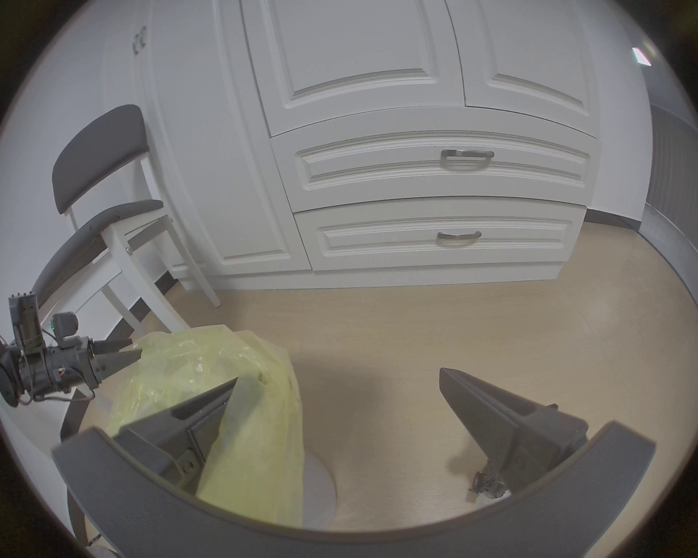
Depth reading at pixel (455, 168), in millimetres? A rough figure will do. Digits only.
312

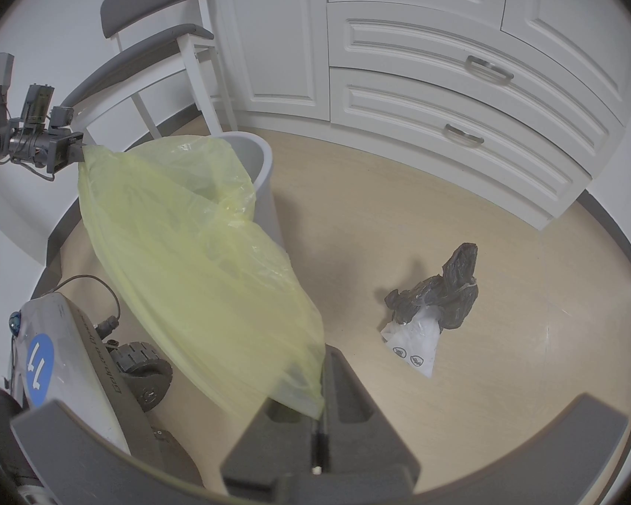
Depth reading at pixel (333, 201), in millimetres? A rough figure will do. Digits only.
487

